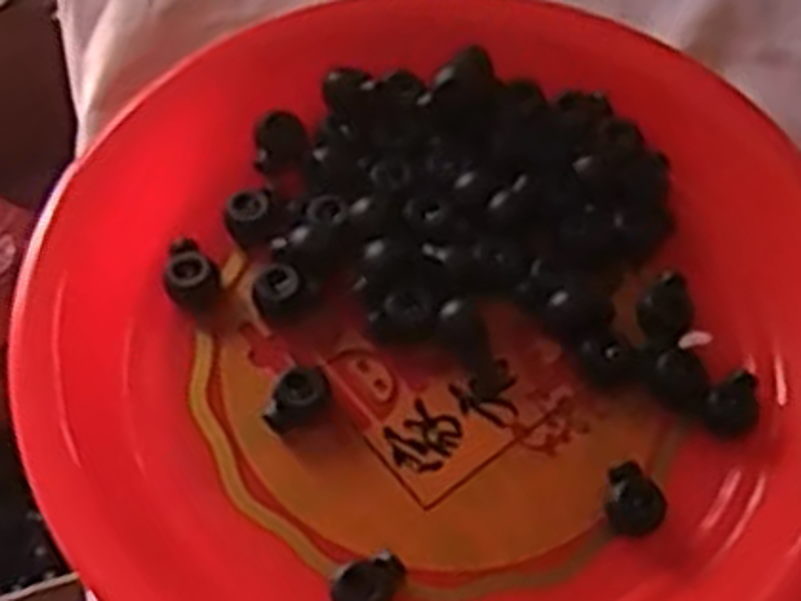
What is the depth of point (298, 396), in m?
0.388
